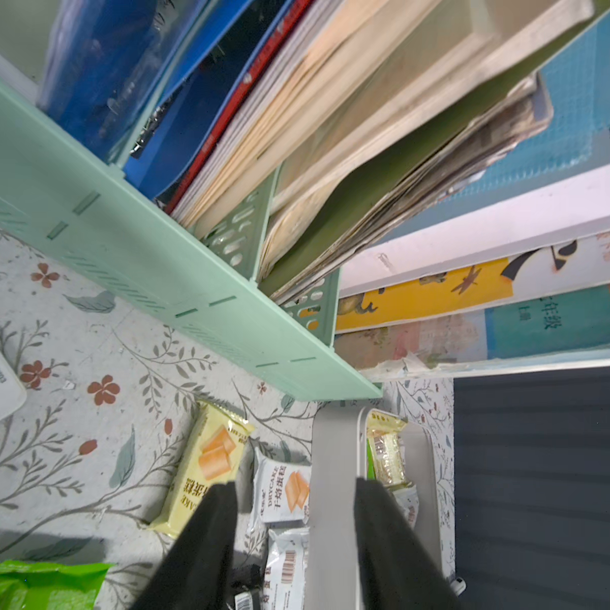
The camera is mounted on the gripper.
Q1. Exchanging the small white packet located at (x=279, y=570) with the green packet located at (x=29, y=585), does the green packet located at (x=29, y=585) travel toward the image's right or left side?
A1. Right.

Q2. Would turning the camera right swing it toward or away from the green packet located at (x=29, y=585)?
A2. Away from.

